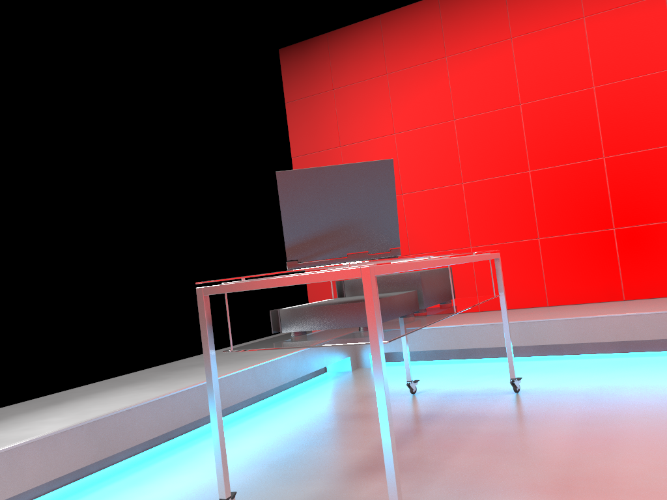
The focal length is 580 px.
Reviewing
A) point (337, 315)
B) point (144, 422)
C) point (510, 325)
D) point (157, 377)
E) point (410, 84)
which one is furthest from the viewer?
point (410, 84)

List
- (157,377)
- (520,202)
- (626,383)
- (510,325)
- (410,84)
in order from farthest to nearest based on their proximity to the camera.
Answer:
(410,84), (520,202), (510,325), (157,377), (626,383)

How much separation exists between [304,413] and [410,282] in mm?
1050

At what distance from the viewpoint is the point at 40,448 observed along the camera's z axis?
1.90 meters

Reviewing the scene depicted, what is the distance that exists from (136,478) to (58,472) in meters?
0.30

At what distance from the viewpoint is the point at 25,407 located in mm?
2537

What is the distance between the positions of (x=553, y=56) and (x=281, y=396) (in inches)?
119

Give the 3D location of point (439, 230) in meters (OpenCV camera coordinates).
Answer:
(0.84, -0.15, 4.56)

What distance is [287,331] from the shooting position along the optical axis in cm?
189

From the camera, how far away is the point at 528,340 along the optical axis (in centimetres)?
349

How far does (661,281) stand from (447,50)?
2287 millimetres

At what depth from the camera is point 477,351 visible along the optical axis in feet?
12.6

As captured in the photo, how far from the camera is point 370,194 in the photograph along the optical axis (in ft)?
5.47

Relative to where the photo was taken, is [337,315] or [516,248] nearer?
[337,315]

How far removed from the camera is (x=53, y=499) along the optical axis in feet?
6.64

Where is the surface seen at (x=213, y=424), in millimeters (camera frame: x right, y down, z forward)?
(-339, 495, 1636)

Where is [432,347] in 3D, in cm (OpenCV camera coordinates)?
(65, 64, 377)

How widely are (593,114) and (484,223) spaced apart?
106 centimetres

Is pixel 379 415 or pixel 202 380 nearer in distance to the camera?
pixel 379 415

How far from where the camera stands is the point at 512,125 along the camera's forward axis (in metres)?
4.29

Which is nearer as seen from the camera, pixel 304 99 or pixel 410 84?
pixel 410 84

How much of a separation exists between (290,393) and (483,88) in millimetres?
2680

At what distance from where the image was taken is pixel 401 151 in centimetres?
469
